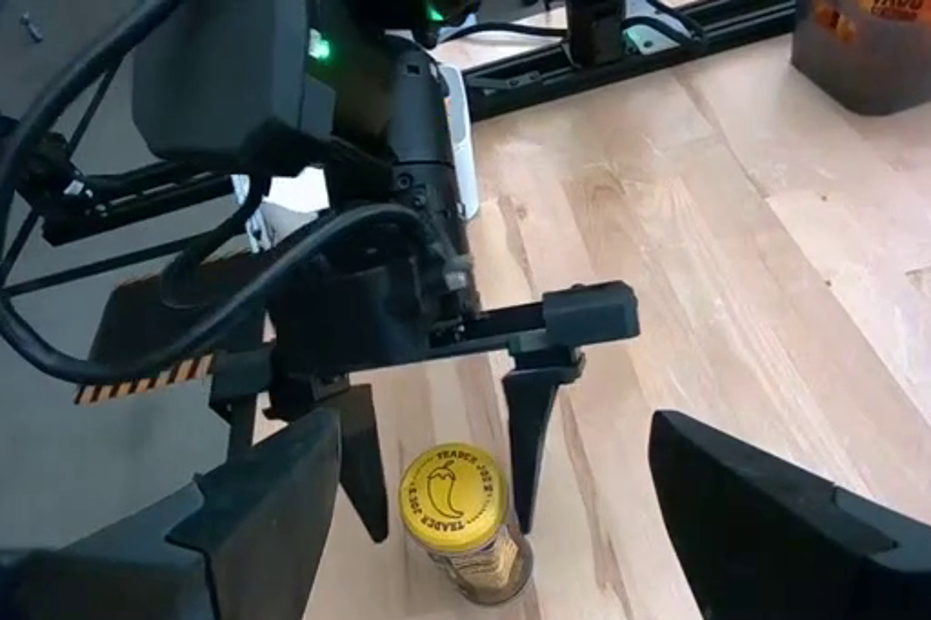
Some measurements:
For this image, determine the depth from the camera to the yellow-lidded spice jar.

10.1 inches.

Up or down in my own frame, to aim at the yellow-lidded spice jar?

Down.

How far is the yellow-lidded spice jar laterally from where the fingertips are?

0.1 inches to the left.

